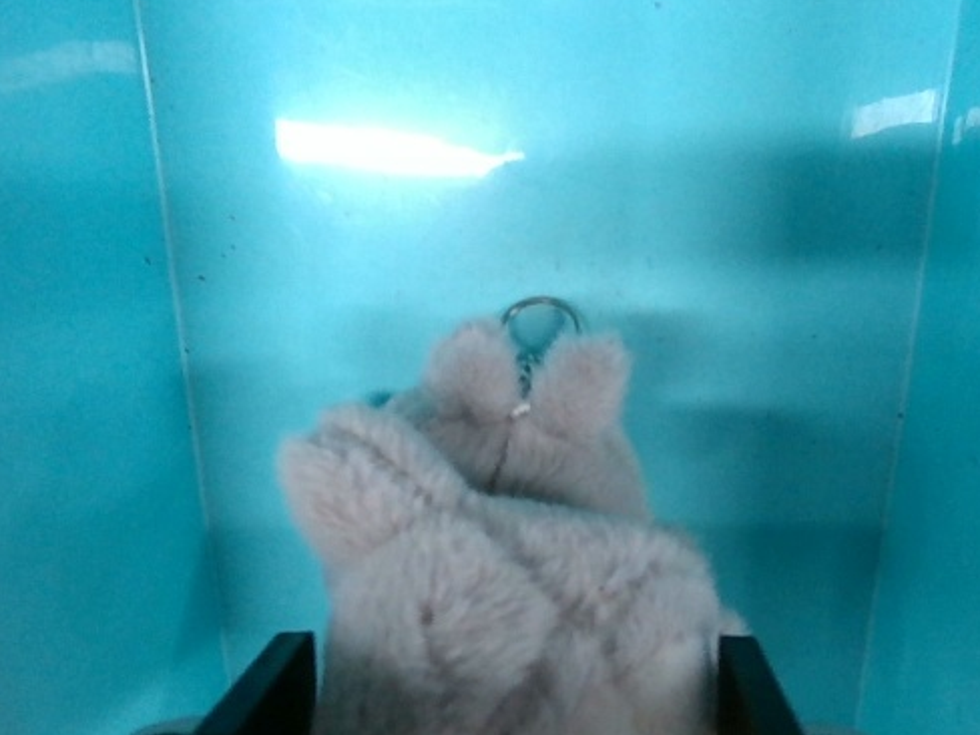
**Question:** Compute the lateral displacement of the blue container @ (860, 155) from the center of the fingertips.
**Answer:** 9.1 cm to the right

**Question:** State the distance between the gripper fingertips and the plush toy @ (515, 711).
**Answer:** 3.1 cm

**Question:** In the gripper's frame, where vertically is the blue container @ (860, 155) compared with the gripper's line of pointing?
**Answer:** 12.3 cm up

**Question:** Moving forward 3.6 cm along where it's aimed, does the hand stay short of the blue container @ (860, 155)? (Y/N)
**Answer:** Y

